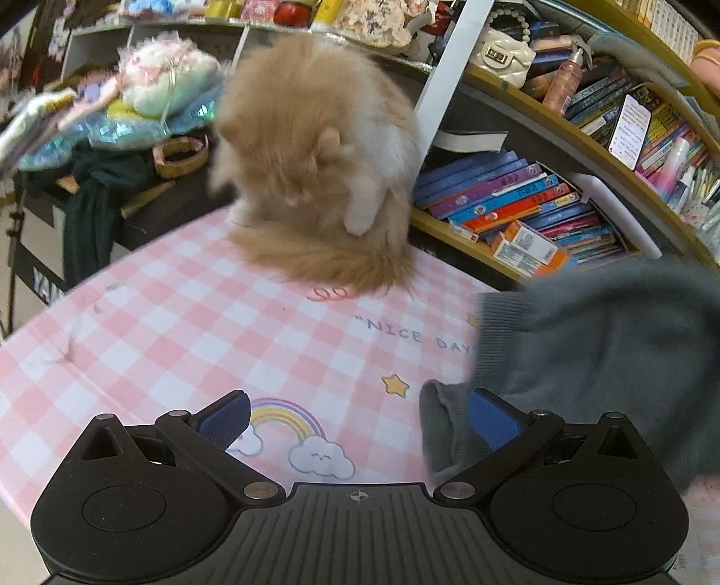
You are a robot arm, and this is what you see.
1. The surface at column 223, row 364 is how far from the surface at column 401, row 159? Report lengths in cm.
~30.4 centimeters
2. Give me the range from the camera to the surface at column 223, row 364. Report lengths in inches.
~9.3 inches
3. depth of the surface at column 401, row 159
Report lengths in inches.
~14.8 inches
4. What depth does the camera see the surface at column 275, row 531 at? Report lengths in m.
~0.047 meters
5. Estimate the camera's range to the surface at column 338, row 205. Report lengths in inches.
~14.7 inches
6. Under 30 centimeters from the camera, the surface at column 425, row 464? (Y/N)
Y
